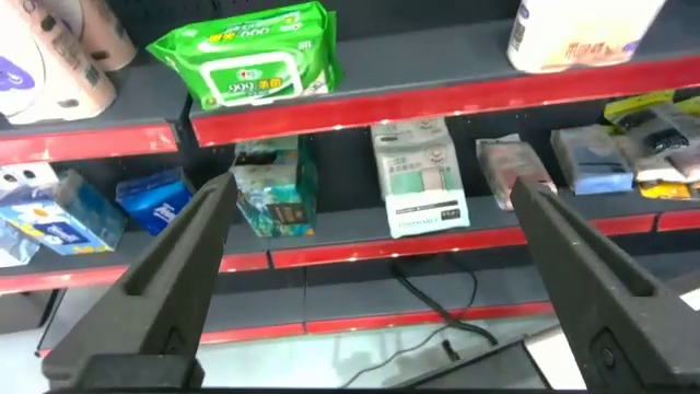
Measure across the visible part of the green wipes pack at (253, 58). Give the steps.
Physical span ≈ 19.1 cm
Edge pixels: (179, 72), (335, 44)
Apparent span = √((335 − 179)² + (72 − 44)²) = 158 px
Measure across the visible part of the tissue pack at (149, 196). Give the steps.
Physical span ≈ 14.1 cm
Edge pixels: (131, 216), (178, 168)
Apparent span = √((178 − 131)² + (216 − 168)²) = 67 px
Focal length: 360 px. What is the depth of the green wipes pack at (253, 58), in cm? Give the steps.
Distance from the camera = focal length × physical span / apparent span = 360 × 19.1 / 158 = 43.5 cm
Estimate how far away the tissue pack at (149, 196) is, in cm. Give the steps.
Distance from the camera = focal length × physical span / apparent span = 360 × 14.1 / 67 = 75.8 cm
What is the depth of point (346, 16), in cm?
60.0
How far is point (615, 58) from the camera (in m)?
0.453
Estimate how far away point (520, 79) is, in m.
0.470
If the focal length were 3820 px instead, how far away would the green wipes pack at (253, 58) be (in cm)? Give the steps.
Distance from the camera = focal length × physical span / apparent span = 3820 × 19.1 / 158 = 461.8 cm
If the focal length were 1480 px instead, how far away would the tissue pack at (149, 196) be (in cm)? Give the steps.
Distance from the camera = focal length × physical span / apparent span = 1480 × 14.1 / 67 = 311.5 cm
